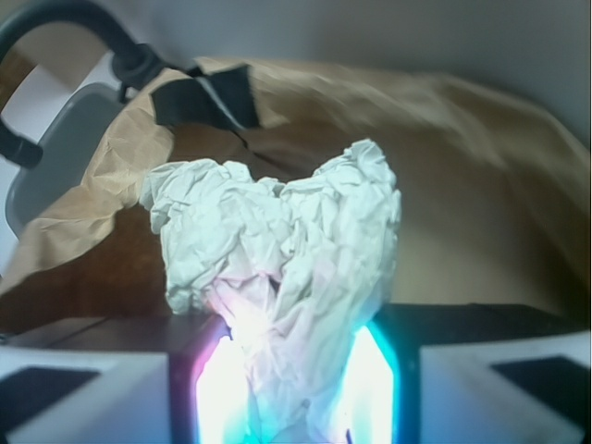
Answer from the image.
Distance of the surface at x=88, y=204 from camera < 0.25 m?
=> Yes
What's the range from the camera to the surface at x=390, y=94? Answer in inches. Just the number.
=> 4
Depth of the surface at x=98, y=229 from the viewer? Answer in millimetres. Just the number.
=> 118
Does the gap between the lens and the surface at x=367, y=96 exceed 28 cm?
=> No
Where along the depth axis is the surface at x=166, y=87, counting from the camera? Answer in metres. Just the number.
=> 0.11
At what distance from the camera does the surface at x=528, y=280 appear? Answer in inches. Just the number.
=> 6
